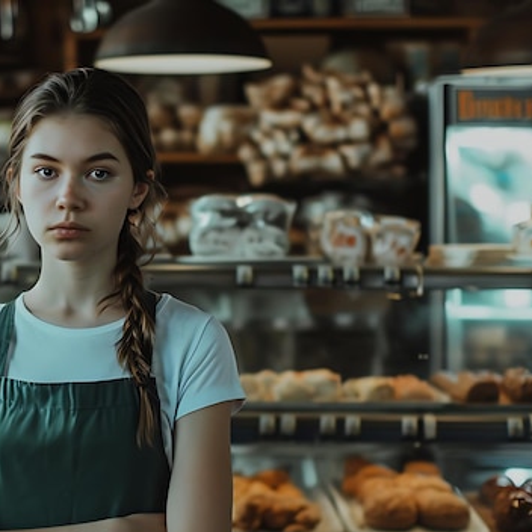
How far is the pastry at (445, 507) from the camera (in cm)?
296.1
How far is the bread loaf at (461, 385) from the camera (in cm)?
304.1
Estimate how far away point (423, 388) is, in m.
3.06
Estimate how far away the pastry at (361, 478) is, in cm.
311.7
